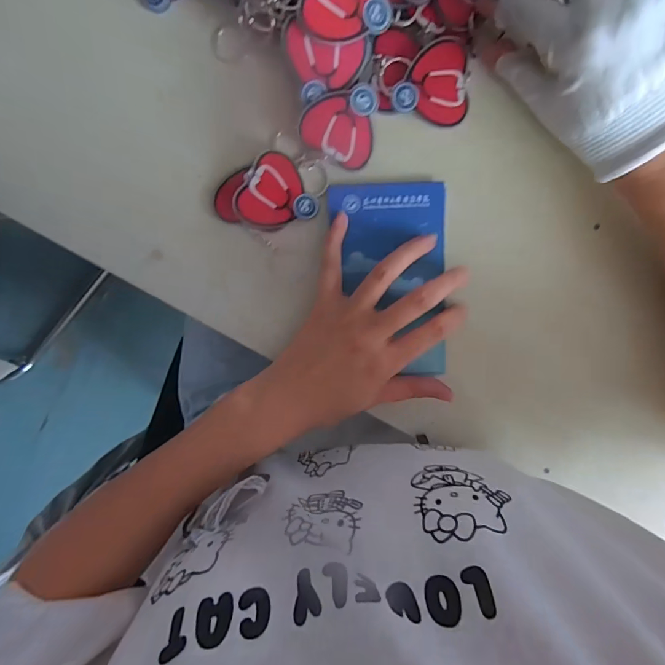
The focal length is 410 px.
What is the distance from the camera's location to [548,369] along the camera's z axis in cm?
30.2

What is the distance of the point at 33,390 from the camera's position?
1.036 meters

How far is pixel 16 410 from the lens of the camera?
3.353ft

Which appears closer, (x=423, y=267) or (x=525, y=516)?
(x=525, y=516)

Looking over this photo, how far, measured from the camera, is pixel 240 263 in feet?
0.994

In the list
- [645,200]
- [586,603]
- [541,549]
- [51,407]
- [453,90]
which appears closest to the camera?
[586,603]

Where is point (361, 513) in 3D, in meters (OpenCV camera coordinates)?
(0.017, 0.104, 0.238)

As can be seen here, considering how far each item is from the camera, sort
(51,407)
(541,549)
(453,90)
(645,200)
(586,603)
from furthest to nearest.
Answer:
1. (51,407)
2. (453,90)
3. (645,200)
4. (541,549)
5. (586,603)

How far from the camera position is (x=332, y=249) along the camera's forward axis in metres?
0.278

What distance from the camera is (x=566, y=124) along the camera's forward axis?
0.766 ft

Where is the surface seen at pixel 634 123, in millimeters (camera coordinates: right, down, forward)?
(169, -117, 217)

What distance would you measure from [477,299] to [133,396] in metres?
1.139

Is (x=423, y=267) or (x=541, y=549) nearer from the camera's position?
(x=541, y=549)

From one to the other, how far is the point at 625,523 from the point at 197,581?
238 mm

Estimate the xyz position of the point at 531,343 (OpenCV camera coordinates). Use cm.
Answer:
(15.1, 0.8, 30.4)

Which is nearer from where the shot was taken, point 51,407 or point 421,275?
point 421,275

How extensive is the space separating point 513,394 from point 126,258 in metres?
0.304

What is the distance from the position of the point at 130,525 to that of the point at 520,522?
0.238 metres

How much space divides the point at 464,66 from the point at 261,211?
0.166 metres

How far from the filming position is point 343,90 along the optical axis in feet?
0.862

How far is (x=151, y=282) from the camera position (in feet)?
0.994

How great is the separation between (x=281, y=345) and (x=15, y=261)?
3.576 feet

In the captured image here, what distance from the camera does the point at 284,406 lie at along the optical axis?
0.913 ft
